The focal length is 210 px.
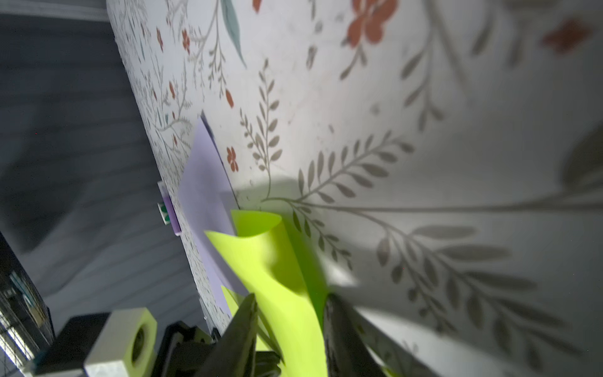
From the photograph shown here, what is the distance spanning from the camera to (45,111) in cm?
43.9

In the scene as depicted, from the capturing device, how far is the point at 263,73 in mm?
80

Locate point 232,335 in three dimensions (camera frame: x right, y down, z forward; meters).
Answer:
(-0.020, 0.046, 0.070)

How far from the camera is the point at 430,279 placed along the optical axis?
0.053 m

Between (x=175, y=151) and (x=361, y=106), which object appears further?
(x=175, y=151)

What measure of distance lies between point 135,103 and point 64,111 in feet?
0.429

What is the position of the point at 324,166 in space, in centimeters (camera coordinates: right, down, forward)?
(1.1, -0.6, 7.0)

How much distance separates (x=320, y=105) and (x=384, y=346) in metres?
0.080

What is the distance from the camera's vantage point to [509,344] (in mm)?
44

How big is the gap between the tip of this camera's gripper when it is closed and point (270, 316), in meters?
0.066

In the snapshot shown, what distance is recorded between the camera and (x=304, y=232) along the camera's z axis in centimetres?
9.0

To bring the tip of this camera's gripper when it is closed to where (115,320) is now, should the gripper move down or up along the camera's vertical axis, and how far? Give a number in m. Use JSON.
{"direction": "down", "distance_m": 0.028}

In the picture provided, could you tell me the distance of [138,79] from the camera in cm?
33.7

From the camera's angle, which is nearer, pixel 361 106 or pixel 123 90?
pixel 361 106

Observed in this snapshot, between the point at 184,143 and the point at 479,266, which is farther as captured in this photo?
the point at 184,143

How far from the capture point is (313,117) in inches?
2.67

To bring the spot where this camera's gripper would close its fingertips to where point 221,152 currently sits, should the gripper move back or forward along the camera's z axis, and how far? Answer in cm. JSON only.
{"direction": "forward", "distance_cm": 4.7}

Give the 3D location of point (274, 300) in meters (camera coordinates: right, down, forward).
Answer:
(-0.011, 0.065, 0.128)

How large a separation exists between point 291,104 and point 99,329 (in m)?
0.165

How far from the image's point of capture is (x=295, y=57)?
66 mm

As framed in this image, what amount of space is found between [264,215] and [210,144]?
0.237 ft

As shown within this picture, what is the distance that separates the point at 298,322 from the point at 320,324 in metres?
0.021

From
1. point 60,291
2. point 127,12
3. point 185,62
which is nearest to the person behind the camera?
point 185,62

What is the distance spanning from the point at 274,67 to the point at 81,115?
622 mm

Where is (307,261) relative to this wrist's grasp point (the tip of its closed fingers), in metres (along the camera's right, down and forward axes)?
(0.006, -0.018, 0.000)

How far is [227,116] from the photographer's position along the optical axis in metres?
0.118

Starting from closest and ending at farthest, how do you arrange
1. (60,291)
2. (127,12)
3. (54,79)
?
(127,12)
(54,79)
(60,291)
